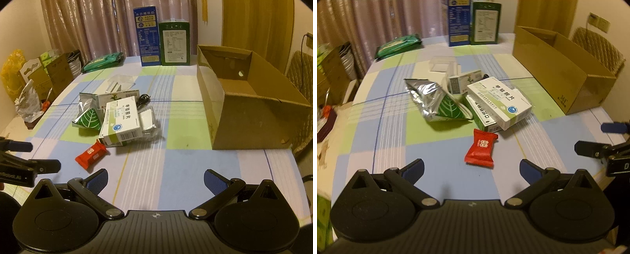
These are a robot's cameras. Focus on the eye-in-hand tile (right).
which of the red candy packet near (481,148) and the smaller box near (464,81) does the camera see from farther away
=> the smaller box
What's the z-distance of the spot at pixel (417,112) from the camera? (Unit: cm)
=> 31.6 centimetres
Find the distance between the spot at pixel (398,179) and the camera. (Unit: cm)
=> 7.7 centimetres
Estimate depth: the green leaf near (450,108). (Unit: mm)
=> 285 millimetres
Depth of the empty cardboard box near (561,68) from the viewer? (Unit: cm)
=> 29.4 centimetres
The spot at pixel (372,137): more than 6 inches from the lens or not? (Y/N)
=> Y
